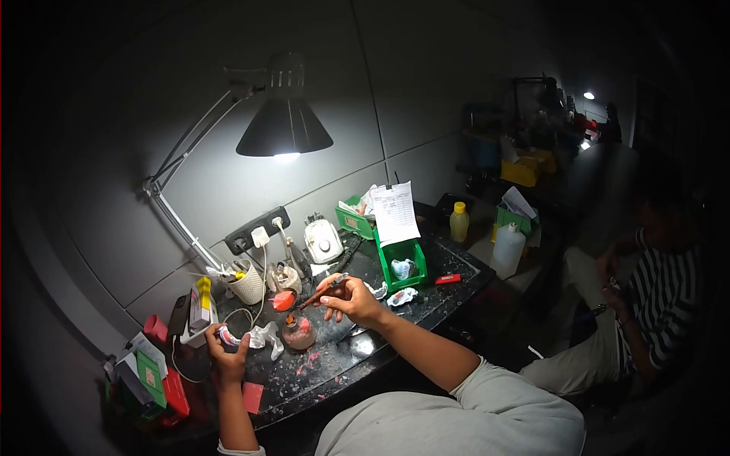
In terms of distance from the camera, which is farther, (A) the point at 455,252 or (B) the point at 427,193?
(B) the point at 427,193

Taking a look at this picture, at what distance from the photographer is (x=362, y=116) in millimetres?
708

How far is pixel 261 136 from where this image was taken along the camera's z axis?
1.037 feet

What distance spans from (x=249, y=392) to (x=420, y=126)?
3.461 ft

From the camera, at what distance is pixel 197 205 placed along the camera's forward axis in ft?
1.742

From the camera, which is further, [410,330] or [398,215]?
[398,215]

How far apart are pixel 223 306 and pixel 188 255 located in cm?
20.1

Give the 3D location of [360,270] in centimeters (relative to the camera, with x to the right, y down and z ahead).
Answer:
(-0.1, 8.5, 64.9)

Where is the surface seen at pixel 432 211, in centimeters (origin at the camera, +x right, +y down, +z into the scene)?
(30.6, -12.5, 96.5)

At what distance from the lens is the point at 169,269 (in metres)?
0.546

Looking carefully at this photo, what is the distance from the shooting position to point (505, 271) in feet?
2.209

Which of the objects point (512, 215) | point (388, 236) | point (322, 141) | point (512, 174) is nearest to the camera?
point (322, 141)

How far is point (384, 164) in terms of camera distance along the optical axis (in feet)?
2.768

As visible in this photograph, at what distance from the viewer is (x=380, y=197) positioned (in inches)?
23.40

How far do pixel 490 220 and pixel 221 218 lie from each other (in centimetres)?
105.3

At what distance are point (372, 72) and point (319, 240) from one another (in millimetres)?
599

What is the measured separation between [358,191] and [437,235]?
0.316m

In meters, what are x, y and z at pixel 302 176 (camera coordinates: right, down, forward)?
(-0.181, -0.199, 0.694)

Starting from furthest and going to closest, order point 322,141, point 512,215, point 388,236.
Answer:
point 512,215 > point 388,236 > point 322,141

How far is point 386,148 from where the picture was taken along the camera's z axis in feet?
2.676

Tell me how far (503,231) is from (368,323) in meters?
0.510

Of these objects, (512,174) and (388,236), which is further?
(512,174)

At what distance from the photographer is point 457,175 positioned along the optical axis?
3.588 feet
